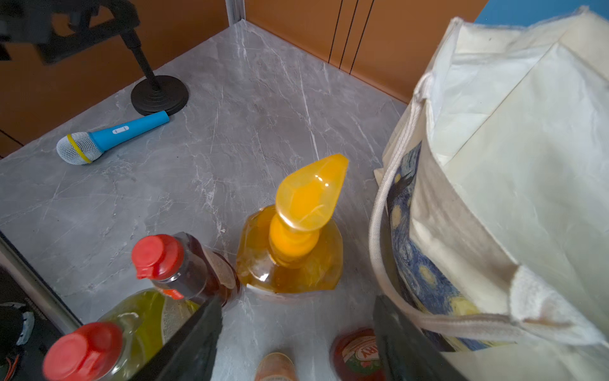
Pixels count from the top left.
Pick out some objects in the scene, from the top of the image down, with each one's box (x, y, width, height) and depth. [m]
black microphone stand: [121, 30, 68, 85]; 0.466 m
blue microphone: [56, 111, 113, 53]; 0.364 m
yellow oil bottle: [237, 154, 111, 146]; 0.136 m
small brown bottle: [132, 232, 108, 74]; 0.162 m
yellow oil bottle: [43, 289, 155, 92]; 0.135 m

